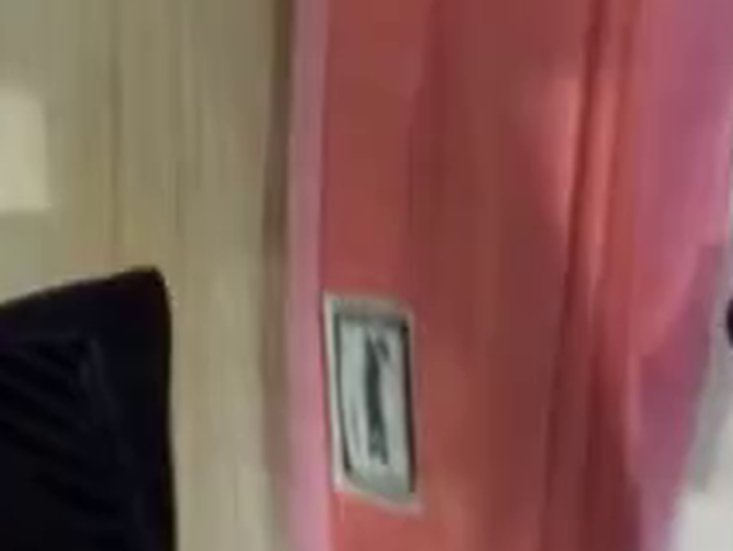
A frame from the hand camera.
**What's the straight distance from point (311, 535) over to point (221, 108) in cm? Leave out the unit.**
8.7

**What's the camera depth reading for point (273, 439) in cm? Leave out the unit.**
26.7

**Calculate the distance from point (1, 74) to point (160, 56). Give it in cm. Leave out the unit.**
3.3

**Check: point (1, 232) nearer than 10 centimeters to camera?**
no

**So how far away from us is point (160, 56) in this picture in cm? Leave out the unit.**
25.2

**Is point (221, 108) less than 10 centimeters away from where the picture was taken?**
no

**Work out how far point (1, 74) is from the camera's viewpoint. Give it in cm. Leave out the unit.**
24.6

